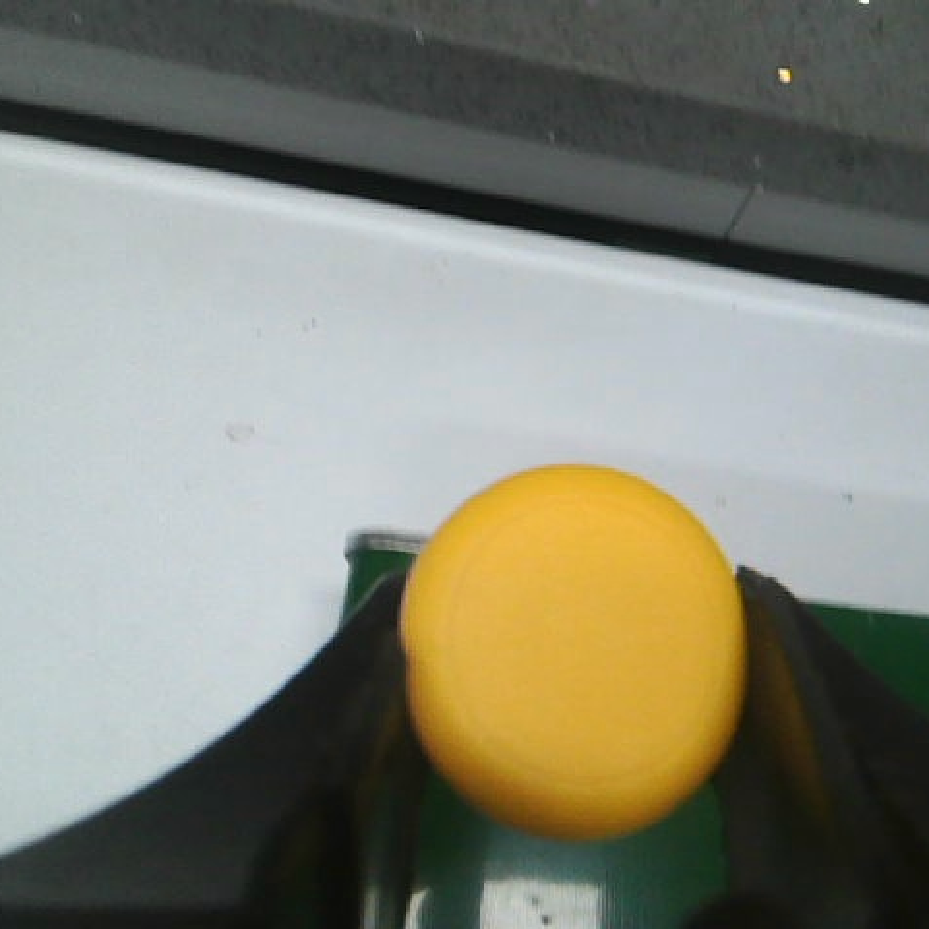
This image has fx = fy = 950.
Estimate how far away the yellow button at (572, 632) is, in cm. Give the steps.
Actual span ≈ 4.0 cm
Edges: (572, 467), (572, 837)
Apparent span = 837 − 467 = 370 px
Depth = focal length × actual span ÷ apparent span = 950 × 4.0 ÷ 370 = 10.3 cm
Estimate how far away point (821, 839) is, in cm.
8.5
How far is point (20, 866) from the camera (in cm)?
6.1
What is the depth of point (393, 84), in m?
0.341
